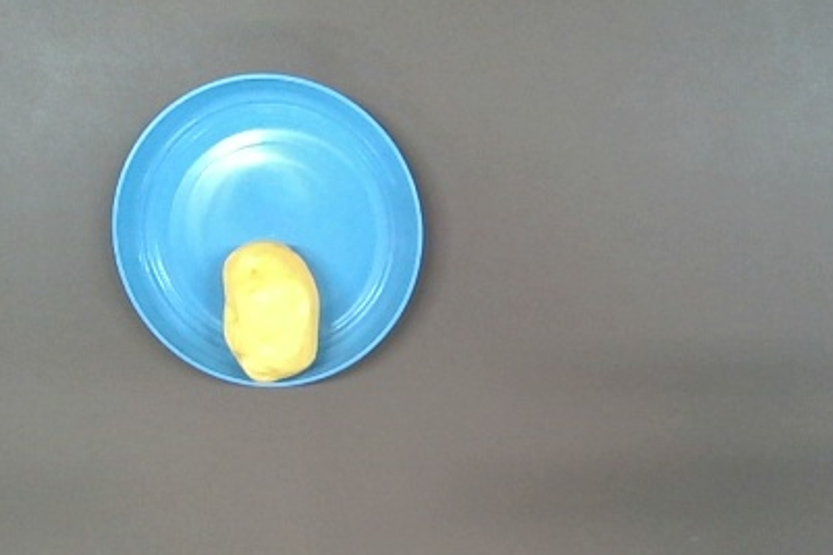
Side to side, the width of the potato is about 5.8 cm.
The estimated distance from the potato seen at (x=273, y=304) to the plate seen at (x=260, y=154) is 10.5 cm.
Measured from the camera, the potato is 49.5 cm away.
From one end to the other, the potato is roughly 8.8 cm.
